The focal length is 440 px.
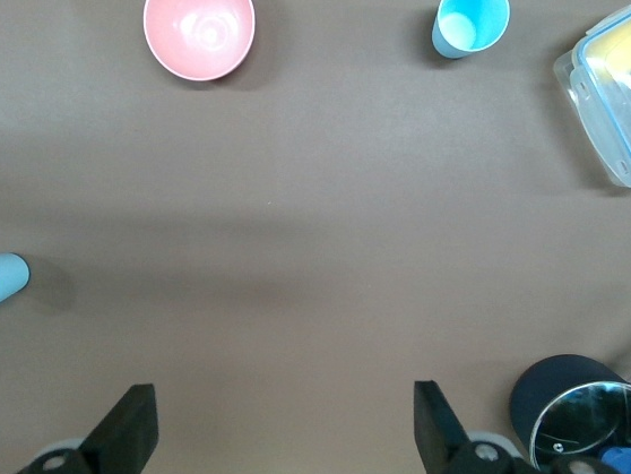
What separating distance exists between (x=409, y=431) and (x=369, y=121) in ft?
1.471

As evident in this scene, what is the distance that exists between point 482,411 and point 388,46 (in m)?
0.522

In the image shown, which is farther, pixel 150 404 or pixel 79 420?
pixel 79 420

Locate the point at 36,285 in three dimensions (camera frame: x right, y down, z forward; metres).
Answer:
(-0.405, 0.071, 0.633)

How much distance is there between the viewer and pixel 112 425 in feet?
0.399

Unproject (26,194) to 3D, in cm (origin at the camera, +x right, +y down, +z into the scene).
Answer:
(-40.6, -6.0, 60.8)

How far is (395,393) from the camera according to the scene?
0.635 m

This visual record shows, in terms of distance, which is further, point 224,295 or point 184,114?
point 224,295

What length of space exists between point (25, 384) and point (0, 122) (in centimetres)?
38.7

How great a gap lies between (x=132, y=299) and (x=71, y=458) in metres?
0.562

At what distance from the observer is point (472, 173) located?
1.879 feet

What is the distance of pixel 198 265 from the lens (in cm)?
61.5

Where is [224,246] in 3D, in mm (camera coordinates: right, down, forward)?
(-126, 12, 607)

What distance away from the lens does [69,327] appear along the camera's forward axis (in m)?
0.643

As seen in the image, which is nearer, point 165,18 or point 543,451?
point 165,18

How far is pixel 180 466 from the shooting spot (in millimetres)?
675

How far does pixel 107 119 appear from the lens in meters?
0.584

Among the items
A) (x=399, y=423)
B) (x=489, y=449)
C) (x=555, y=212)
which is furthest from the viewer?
(x=399, y=423)

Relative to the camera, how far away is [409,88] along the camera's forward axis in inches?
21.96

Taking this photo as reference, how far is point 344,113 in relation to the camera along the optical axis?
1.861 feet

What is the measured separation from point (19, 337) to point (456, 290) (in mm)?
640

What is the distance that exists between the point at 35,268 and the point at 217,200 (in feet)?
0.947

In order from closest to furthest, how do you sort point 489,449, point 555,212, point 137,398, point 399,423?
point 489,449
point 137,398
point 555,212
point 399,423
